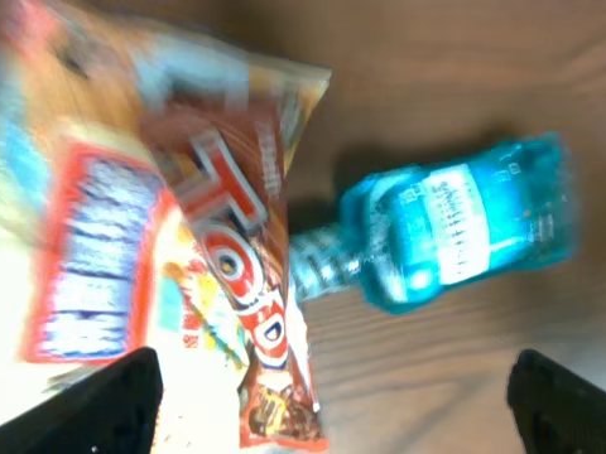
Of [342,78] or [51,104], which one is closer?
[51,104]

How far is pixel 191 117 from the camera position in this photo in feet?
0.508

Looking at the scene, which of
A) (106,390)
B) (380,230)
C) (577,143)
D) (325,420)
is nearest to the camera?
(106,390)

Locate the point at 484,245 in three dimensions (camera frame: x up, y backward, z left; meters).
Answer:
(-0.009, -0.201, -0.092)

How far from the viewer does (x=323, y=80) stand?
190mm

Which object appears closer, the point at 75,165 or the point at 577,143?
the point at 75,165

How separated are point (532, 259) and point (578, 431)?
170 millimetres

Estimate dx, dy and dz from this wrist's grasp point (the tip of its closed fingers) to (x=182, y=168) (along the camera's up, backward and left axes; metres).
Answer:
(0.055, -0.058, 0.050)

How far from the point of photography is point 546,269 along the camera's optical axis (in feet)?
0.850

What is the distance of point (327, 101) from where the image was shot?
221 mm

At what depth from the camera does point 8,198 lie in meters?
0.148

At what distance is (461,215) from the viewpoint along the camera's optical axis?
19.8 centimetres

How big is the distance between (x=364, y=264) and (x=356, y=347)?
5.3cm

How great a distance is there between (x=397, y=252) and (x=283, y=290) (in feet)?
0.202

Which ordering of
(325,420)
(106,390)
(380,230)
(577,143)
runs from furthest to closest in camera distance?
1. (577,143)
2. (325,420)
3. (380,230)
4. (106,390)

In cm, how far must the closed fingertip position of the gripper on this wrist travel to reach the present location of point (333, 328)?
12.7

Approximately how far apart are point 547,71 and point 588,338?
0.608ft

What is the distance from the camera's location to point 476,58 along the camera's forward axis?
0.809 feet

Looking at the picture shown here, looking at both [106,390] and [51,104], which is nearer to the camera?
[106,390]

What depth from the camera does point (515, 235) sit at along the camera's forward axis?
0.206 meters

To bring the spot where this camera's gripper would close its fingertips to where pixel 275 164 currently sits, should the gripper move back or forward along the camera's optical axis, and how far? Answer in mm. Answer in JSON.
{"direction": "forward", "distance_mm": 64}

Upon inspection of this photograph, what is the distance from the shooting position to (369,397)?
22.4cm

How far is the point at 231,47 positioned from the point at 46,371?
0.163 meters

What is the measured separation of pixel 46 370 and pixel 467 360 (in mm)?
214

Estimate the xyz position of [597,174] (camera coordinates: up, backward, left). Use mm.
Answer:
(37, -272, -207)

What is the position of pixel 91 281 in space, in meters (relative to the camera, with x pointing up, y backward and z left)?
(-0.021, -0.162, 0.081)

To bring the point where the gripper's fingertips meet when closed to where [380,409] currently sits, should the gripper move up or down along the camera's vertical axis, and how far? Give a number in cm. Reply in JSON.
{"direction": "down", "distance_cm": 6.8}
